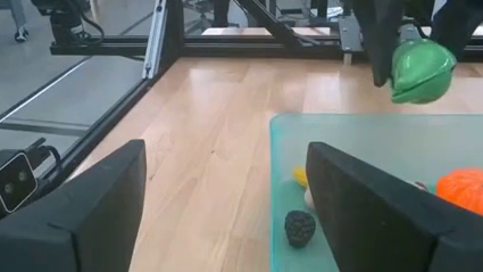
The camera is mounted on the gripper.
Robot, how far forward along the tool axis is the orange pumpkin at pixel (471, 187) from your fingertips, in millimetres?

137 mm

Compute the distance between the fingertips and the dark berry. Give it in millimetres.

200 mm

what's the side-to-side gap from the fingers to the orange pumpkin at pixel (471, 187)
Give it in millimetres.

198 mm right

